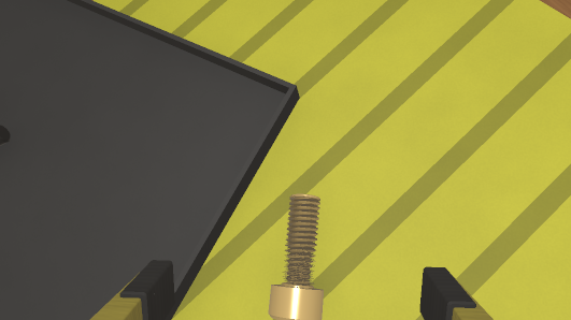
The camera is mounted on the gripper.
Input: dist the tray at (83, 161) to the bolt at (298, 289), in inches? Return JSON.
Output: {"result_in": 4.5}
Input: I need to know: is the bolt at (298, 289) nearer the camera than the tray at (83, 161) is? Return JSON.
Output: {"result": true}
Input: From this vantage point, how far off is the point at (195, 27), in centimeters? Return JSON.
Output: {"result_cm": 18.1}
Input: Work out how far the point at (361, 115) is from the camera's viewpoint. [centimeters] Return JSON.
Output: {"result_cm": 15.1}
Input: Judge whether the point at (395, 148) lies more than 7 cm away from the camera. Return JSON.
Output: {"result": true}
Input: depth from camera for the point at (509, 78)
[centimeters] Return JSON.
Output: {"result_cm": 14.5}
